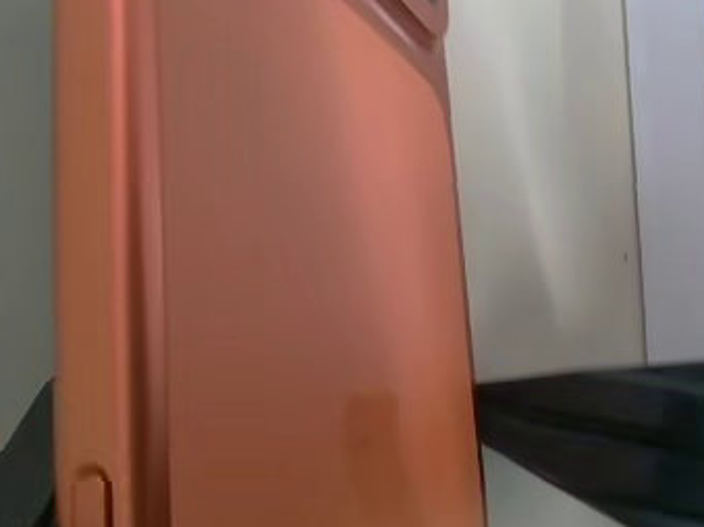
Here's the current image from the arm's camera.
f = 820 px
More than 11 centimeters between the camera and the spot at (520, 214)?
yep
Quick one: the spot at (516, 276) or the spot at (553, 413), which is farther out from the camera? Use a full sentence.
As for the spot at (553, 413) and the spot at (516, 276), the farther away is the spot at (516, 276).
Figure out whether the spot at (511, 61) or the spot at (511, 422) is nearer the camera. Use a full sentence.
Of the spot at (511, 422) and the spot at (511, 61), the one in front from the camera's view is the spot at (511, 422).
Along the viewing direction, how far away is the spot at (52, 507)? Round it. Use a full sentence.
The spot at (52, 507) lies at roughly 7 centimeters from the camera.
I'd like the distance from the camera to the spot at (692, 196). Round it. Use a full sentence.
The distance from the camera to the spot at (692, 196) is 18 centimeters.
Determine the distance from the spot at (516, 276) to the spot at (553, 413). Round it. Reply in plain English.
Straight-line distance, the spot at (516, 276) to the spot at (553, 413): 3 centimeters.
